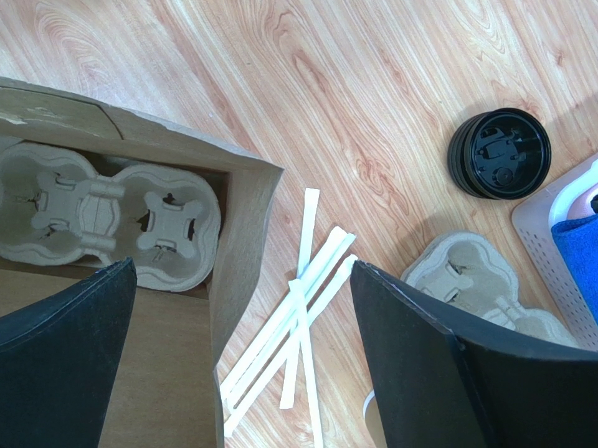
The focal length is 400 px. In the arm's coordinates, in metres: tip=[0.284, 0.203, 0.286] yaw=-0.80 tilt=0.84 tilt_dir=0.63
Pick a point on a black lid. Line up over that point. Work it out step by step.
Black lid: pixel (499, 147)
Spot straight below the gripper: (211, 229)
Error right in the picture ≈ 0.295 m
Error up in the picture ≈ 0.079 m
Picture right, in the arm's axes = (cos(yaw), sin(yaw)) = (cos(-0.80), sin(-0.80)) = (0.697, -0.717)
Picture up, in the arm's axes = (-sin(yaw), cos(yaw)) = (0.717, 0.697)
Move = error right × picture right + error up × picture up = 0.295 × (0.697, -0.717) + 0.079 × (0.717, 0.697) = (0.262, -0.156) m
Goal = tip + move = (0.284, 0.203) + (0.262, -0.156) = (0.546, 0.047) m
Length of the move = √(0.262² + (-0.156)²) = 0.305 m
Lined up already (within 0.02 m)? 0.305 ≥ 0.02, so no
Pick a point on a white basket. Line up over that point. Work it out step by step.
White basket: pixel (541, 212)
Spot straight below the gripper: (211, 229)
Error right in the picture ≈ 0.312 m
Error up in the picture ≈ 0.012 m
Picture right, in the arm's axes = (cos(yaw), sin(yaw)) = (cos(-0.80), sin(-0.80)) = (0.697, -0.717)
Picture up, in the arm's axes = (-sin(yaw), cos(yaw)) = (0.717, 0.697)
Move = error right × picture right + error up × picture up = 0.312 × (0.697, -0.717) + 0.012 × (0.717, 0.697) = (0.226, -0.215) m
Goal = tip + move = (0.284, 0.203) + (0.226, -0.215) = (0.510, -0.012) m
Length of the move = √(0.226² + (-0.215)²) = 0.312 m
Lined up already (within 0.02 m)? 0.312 ≥ 0.02, so no
